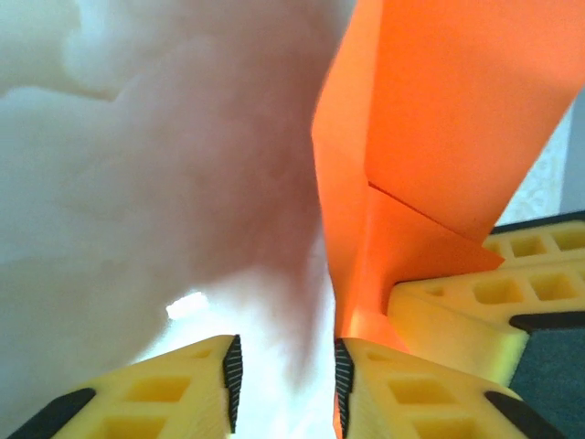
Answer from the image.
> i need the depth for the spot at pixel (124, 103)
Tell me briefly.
8.4 cm, roughly.
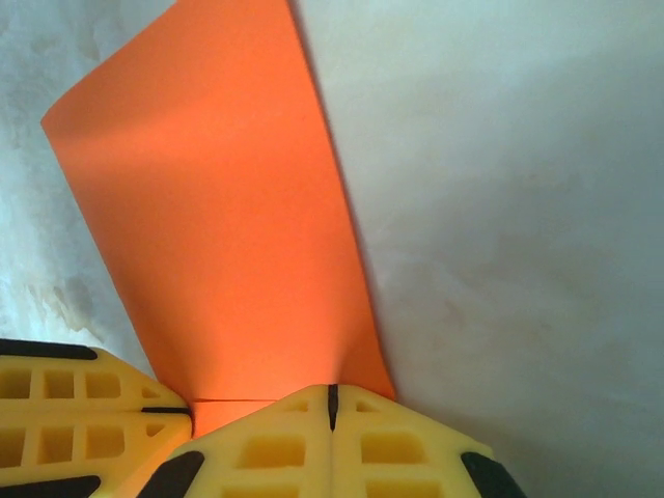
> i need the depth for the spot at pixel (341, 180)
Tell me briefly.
8.2 cm, roughly.
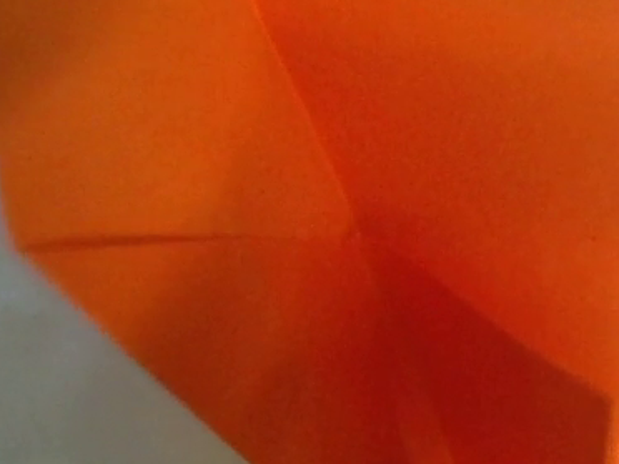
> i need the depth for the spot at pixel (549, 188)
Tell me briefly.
9.5 cm, roughly.
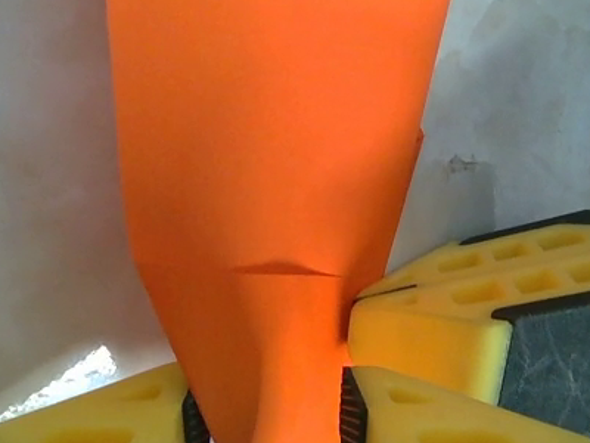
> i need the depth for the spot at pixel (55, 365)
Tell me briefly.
10.4 cm, roughly.
